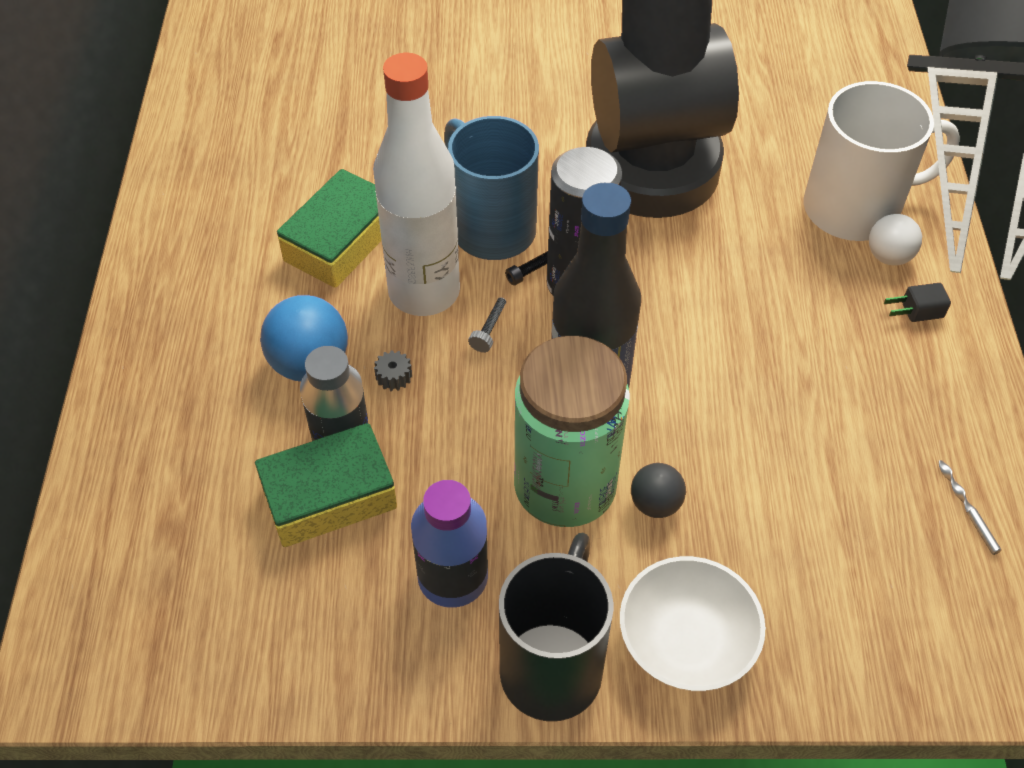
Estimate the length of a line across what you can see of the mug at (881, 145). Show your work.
Real size ≈ 13.1 cm
Edges: (855, 240), (898, 86)
Apparent size = √((898 − 855)² + (240 − 86)²) = 160 px
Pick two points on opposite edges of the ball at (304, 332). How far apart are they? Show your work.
Real size ≈ 6.5 cm
Edges: (265, 358), (336, 311)
Apparent size = √((336 − 265)² + (358 − 311)²) = 85 px
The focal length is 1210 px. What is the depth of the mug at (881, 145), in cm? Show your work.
Depth = focal length × real size / apparent size = 1210 × 13.1 / 160 = 99.1 cm
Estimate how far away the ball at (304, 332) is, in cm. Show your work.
Depth = focal length × real size / apparent size = 1210 × 6.5 / 85 = 92.5 cm
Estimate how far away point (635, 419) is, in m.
0.935
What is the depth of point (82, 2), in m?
1.168
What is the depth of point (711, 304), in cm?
100.3
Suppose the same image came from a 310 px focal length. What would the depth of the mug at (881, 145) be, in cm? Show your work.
Depth = focal length × real size / apparent size = 310 × 13.1 / 160 = 25.4 cm
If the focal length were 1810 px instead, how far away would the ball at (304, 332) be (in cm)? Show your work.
Depth = focal length × real size / apparent size = 1810 × 6.5 / 85 = 138.4 cm
